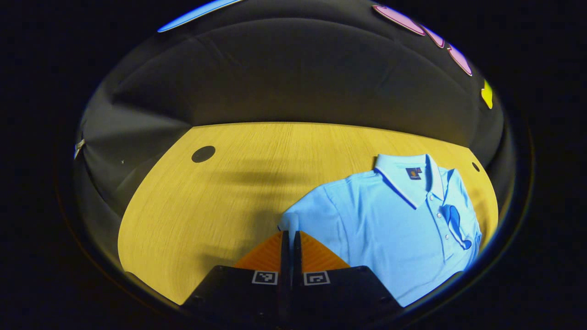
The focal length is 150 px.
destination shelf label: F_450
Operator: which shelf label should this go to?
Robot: F_450
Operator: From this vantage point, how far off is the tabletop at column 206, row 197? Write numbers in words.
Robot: Eighteen centimetres.
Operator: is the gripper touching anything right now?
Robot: it looks like its tips are at the sleeve edge of a light blue shirt.
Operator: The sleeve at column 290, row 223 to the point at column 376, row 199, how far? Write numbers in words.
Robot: Thirteen centimetres.
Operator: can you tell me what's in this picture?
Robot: a fisheye view of a light blue collared shirt lying on a wooden table, with a black and orange gripper at the bottom and dark fabric behind.
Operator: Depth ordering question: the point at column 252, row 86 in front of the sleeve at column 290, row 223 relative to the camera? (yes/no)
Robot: No.
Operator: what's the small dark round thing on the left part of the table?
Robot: a round black spot, maybe a cable hole
